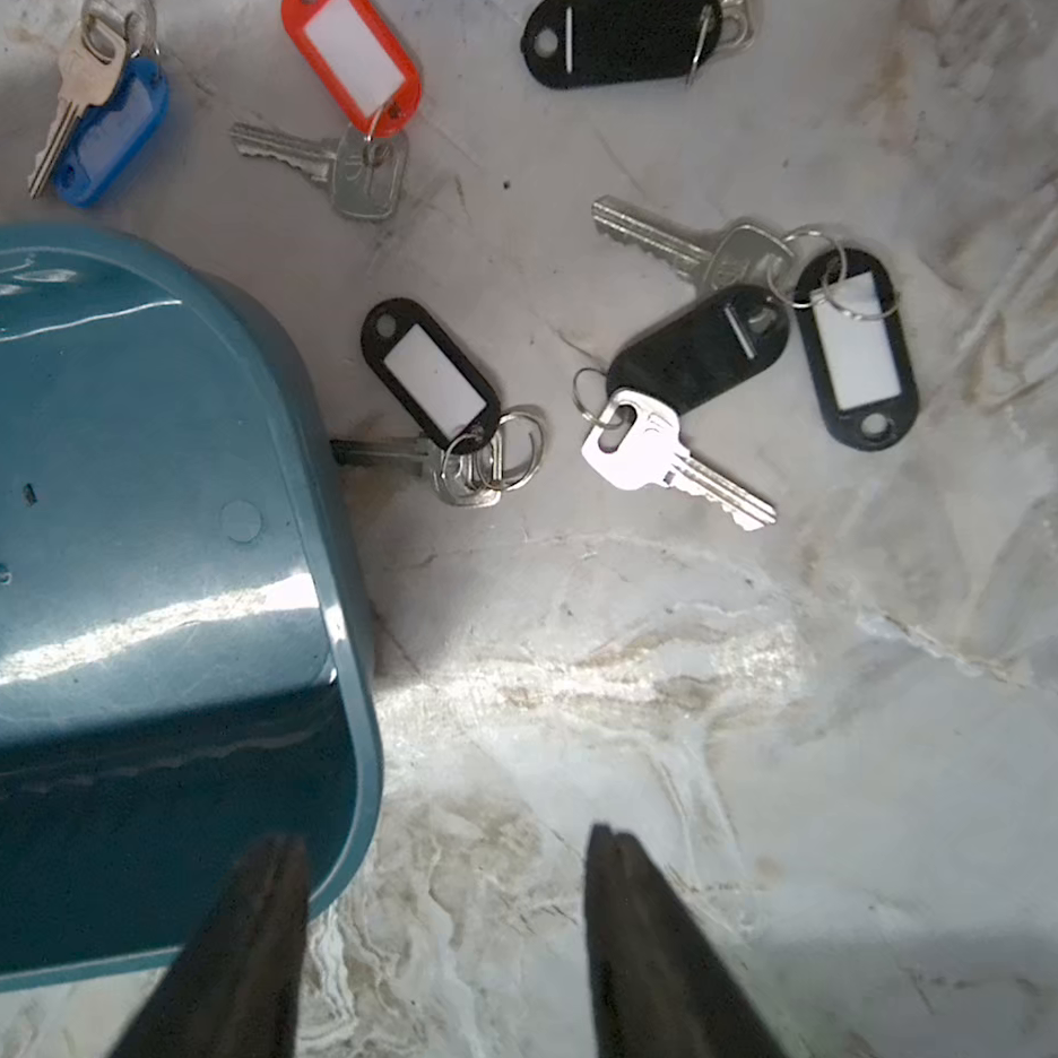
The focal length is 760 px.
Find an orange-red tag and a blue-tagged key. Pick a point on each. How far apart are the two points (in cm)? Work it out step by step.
Orange-red tag: pixel (340, 33), depth ≈ 20.5 cm
Blue-tagged key: pixel (121, 122), depth ≈ 22.1 cm
Gap in the image plane ≈ 6.8 cm
Depth gap = 22.1 - 20.5 = 1.6 cm
Distance = √(gap in the image plane² + depth gap²) = √(6.8² + 1.6²) = 7.0 cm
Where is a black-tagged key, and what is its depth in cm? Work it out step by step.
Position in the image: (641, 28)
Edges: (521, 40), (722, 22)
Size in pixels = √((722 - 521)² + (40 - 22)²) = 202 px
Real size ≈ 4.9 cm
Distance = focal length × real size / size in pixels = 760 × 4.9 / 202 = 18.4 cm
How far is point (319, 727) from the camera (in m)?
0.233
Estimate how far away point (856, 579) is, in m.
0.201
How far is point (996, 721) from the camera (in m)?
0.199
